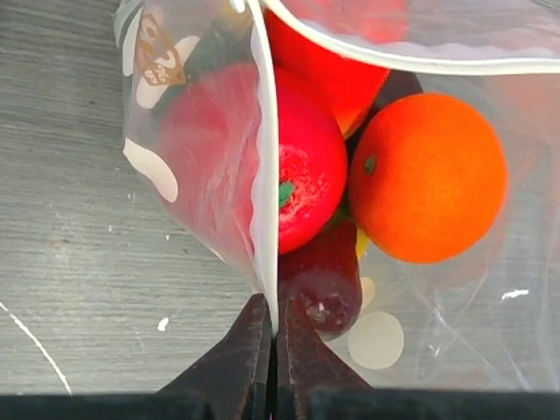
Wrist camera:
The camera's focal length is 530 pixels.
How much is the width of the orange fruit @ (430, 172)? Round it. 7 cm
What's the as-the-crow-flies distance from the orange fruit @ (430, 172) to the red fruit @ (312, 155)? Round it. 6 cm
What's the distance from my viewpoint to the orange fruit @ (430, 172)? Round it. 22 cm
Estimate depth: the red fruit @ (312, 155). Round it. 20 cm
